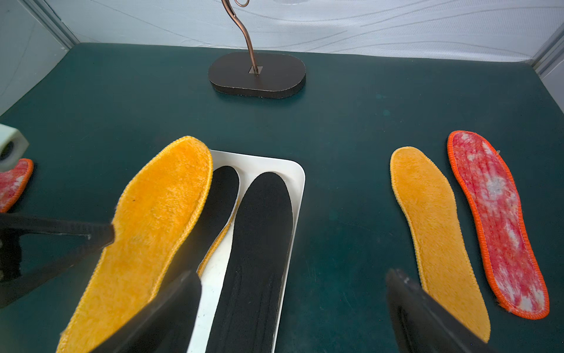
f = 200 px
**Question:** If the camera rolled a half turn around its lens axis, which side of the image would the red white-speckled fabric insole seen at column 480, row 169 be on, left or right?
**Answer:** left

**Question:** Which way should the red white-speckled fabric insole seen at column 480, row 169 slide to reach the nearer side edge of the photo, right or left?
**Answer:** right

